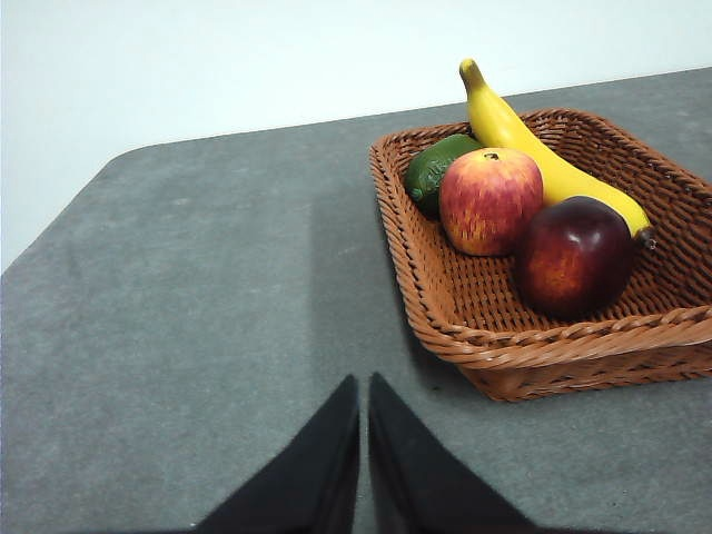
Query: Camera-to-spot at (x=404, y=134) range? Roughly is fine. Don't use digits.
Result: Forty-four centimetres
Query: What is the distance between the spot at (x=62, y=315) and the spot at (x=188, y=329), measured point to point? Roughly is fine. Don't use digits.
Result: Eleven centimetres
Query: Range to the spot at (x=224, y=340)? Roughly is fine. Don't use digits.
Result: Thirty-three centimetres
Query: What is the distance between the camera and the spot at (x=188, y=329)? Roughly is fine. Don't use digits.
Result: Thirty-four centimetres
